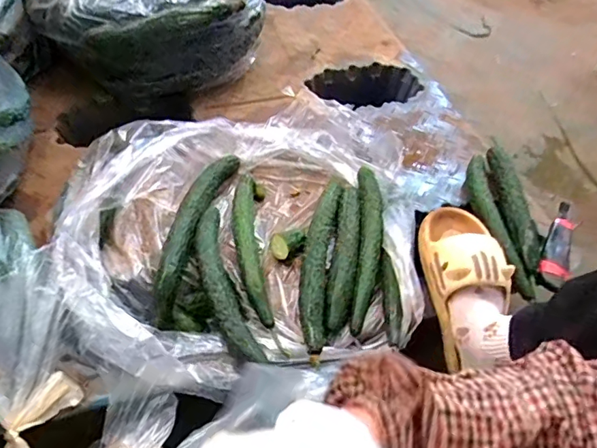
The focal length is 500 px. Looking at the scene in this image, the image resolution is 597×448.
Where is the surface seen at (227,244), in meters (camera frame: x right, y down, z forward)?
(-0.106, 0.031, 0.737)

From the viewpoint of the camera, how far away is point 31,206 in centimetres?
77.5

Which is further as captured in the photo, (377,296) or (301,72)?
(301,72)

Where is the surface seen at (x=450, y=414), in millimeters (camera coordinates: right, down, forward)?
(86, 107, 279)

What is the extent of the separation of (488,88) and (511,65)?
0.131 meters

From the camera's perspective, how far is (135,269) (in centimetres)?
69.5

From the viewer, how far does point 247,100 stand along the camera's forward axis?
0.993 meters

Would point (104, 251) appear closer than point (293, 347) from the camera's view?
No

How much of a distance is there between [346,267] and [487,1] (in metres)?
1.291

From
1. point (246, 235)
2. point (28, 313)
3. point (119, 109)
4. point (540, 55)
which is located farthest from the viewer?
point (540, 55)

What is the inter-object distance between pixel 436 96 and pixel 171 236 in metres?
0.627

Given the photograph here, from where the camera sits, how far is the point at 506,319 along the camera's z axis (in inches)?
23.89

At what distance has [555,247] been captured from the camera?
74.5 centimetres

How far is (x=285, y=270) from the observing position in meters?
0.713

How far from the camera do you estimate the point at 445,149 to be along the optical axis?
91.7 centimetres

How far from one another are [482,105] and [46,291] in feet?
3.472

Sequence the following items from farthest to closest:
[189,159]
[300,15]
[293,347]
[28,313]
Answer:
[300,15] → [189,159] → [293,347] → [28,313]

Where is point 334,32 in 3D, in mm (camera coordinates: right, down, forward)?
(85, -449, 1166)

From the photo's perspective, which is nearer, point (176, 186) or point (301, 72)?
point (176, 186)

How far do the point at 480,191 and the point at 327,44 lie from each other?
0.528 meters

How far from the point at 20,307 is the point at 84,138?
445mm

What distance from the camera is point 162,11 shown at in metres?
0.822

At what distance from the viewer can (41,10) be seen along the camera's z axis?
0.874 metres
